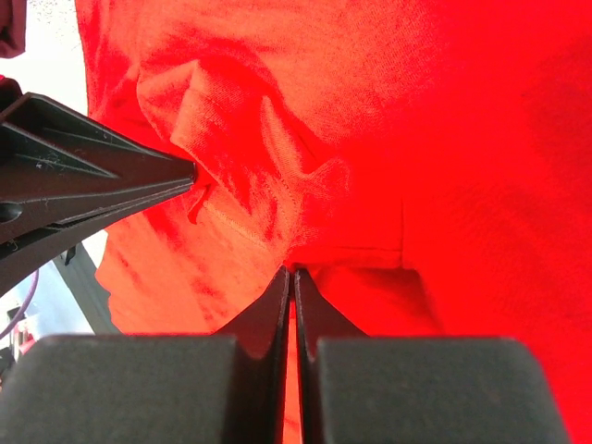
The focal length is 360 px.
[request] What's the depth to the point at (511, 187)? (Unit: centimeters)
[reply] 10.7 centimetres.
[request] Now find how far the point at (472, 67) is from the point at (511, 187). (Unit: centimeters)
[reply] 3.7 centimetres.
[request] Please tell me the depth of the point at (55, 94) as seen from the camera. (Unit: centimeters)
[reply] 30.4 centimetres.
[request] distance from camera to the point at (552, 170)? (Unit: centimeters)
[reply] 10.1 centimetres.
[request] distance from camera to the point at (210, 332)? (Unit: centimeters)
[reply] 25.4 centimetres.
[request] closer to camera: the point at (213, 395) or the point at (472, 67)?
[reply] The point at (213, 395).
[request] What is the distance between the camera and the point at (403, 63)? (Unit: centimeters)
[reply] 11.4 centimetres.
